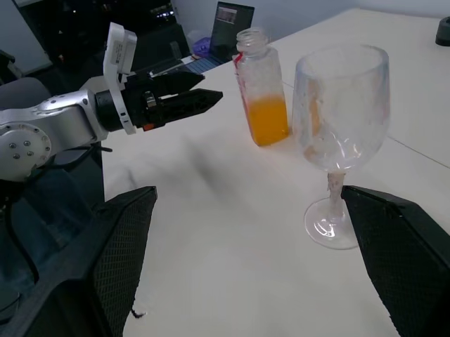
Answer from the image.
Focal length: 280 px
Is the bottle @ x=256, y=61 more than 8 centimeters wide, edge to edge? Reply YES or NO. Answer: NO
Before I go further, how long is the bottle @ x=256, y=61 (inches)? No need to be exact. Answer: My estimate is 6 inches.
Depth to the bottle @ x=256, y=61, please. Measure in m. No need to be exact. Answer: Maybe 0.34 meters.
